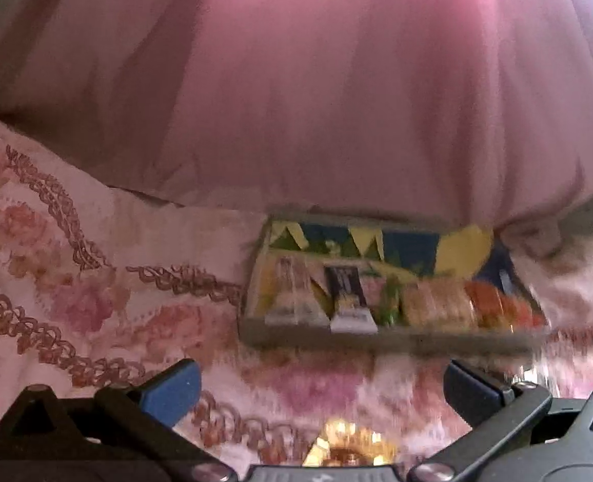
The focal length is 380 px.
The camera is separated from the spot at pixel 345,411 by 30.6 cm.
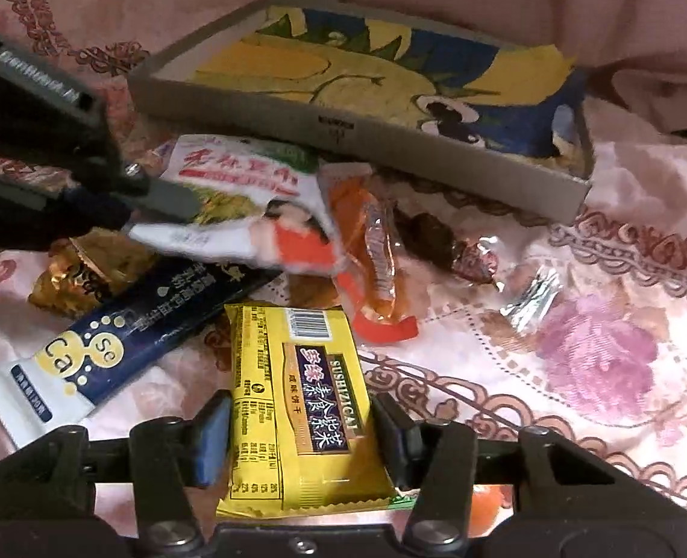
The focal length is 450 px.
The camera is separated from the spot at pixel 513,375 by 20.6 cm.
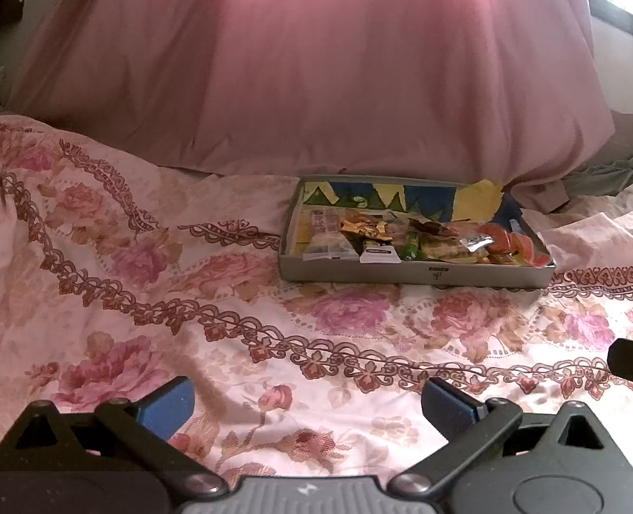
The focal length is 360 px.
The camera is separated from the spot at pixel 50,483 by 4.4 cm.
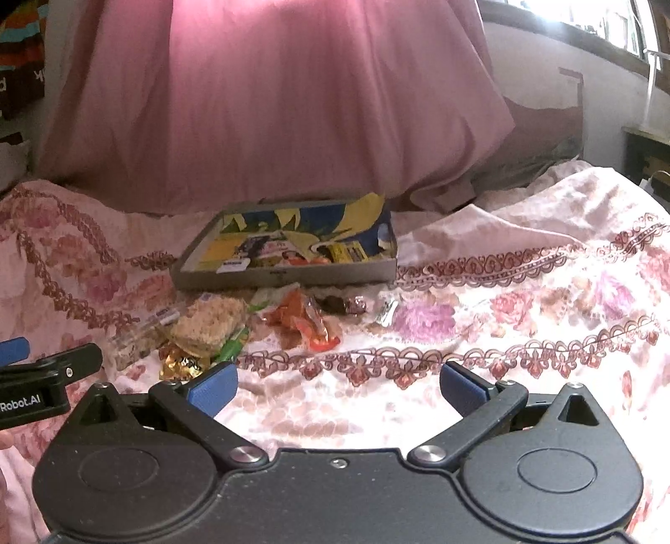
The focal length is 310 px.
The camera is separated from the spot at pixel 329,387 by 30.3 cm.
